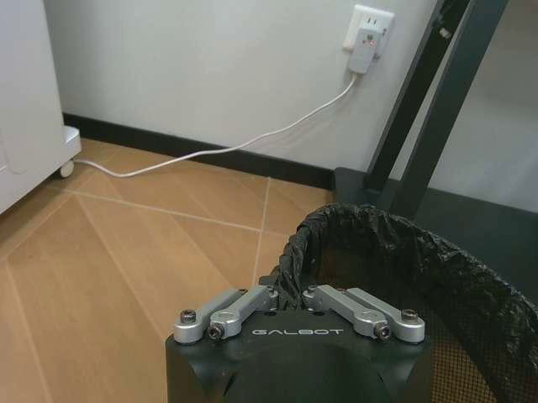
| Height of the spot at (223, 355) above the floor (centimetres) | 33.3 |
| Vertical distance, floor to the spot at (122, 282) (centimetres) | 0.0 |
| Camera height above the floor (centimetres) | 45.1 |
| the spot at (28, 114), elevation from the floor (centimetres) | 18.7 |
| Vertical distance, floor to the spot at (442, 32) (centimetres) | 42.9 |
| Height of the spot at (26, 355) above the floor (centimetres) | 0.0 |
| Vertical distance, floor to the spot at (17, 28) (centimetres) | 31.2 |
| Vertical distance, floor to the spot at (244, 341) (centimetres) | 33.1 |
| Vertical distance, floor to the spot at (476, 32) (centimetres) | 44.2 |
